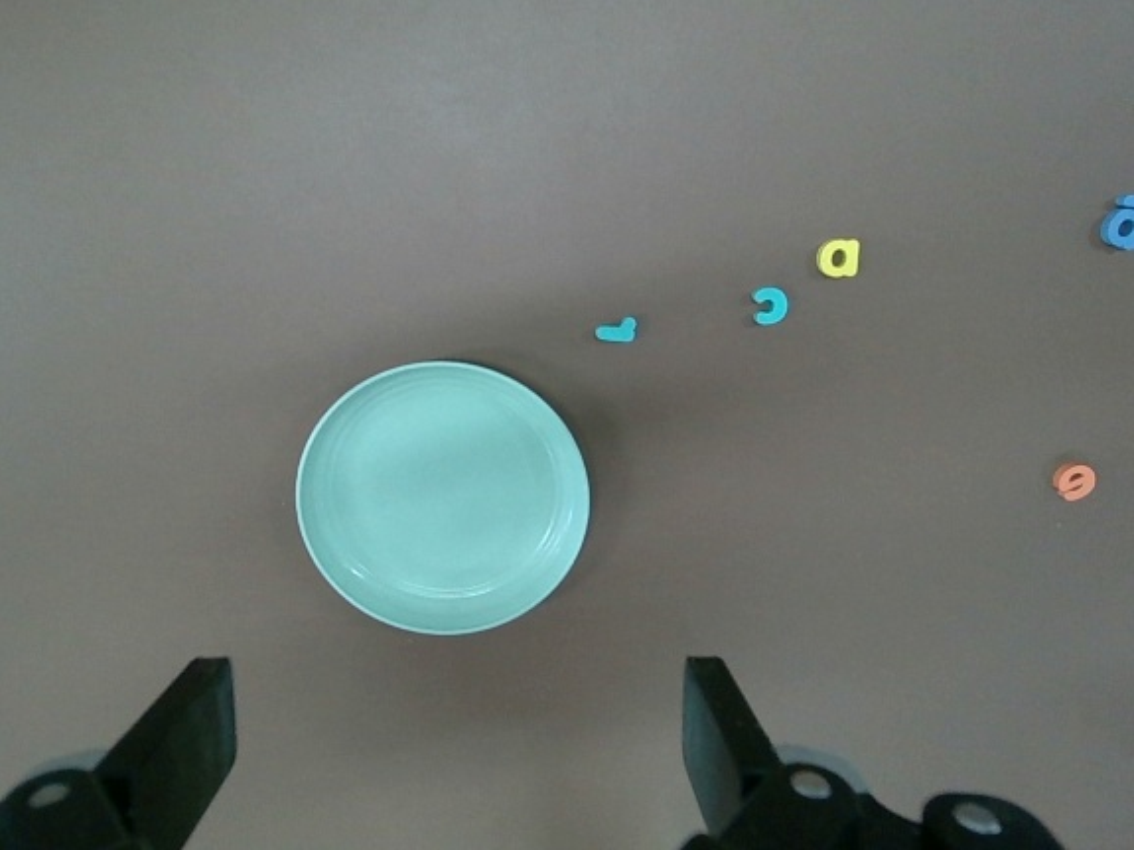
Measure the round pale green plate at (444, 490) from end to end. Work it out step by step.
Physical size ≈ 19.6 cm
Edge pixels: (342, 397), (542, 598)
Apparent size = √((542 − 342)² + (598 − 397)²) = 284 px
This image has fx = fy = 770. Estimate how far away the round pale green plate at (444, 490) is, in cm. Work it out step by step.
Depth = focal length × physical size ÷ apparent size = 770 × 19.6 ÷ 284 = 53.1 cm
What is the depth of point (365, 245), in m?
0.500
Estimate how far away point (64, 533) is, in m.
0.549
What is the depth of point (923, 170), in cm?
48.9
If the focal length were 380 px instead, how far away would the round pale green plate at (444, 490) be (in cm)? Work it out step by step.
Depth = focal length × physical size ÷ apparent size = 380 × 19.6 ÷ 284 = 26.2 cm
